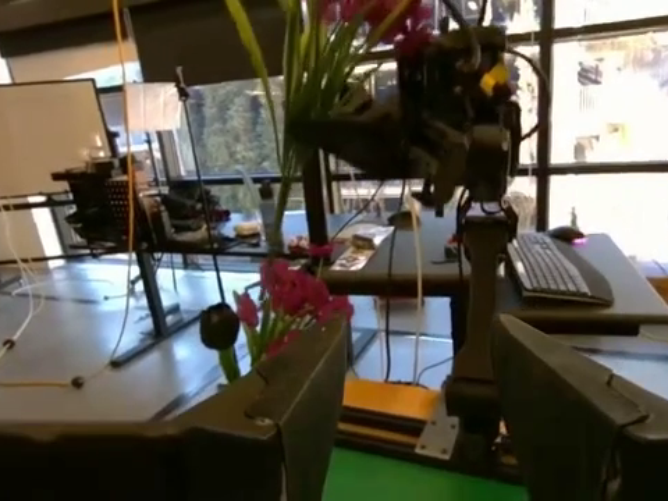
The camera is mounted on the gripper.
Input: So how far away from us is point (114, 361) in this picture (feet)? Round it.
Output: about 10 feet
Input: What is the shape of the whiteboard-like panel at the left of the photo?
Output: The panel appears to be rectangular.
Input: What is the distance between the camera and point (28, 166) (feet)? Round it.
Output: about 13 feet
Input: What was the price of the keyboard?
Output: The photo cannot tell.
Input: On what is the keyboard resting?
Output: The keyboard is resting on a desk near the windows.
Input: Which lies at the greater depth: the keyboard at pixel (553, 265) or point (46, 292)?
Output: point (46, 292)
